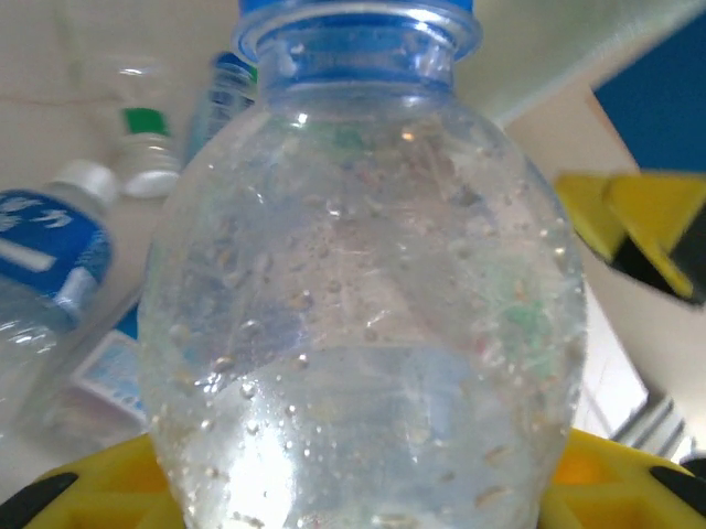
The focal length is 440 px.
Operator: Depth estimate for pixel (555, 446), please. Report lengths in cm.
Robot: About 6.1 centimeters
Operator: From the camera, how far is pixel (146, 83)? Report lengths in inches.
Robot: About 11.2 inches
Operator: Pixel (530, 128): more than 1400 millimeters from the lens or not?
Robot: No
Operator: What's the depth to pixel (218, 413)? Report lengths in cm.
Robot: About 5.5 centimeters
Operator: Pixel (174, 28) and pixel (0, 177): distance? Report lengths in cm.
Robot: About 21.4 centimeters
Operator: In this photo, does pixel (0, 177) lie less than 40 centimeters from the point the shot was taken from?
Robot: Yes
